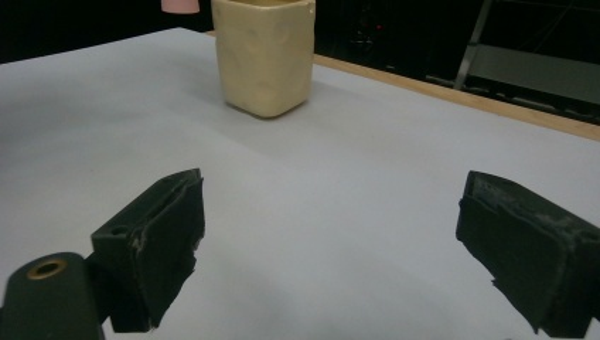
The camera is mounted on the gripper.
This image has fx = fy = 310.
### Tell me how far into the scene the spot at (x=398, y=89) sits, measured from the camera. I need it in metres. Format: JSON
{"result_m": 0.407}

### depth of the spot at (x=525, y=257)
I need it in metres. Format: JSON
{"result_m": 0.069}

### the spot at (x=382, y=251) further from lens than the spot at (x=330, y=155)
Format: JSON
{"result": false}

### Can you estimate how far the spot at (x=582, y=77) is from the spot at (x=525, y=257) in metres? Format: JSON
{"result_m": 1.709}

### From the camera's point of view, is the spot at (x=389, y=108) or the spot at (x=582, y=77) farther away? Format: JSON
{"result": "spot at (x=582, y=77)"}

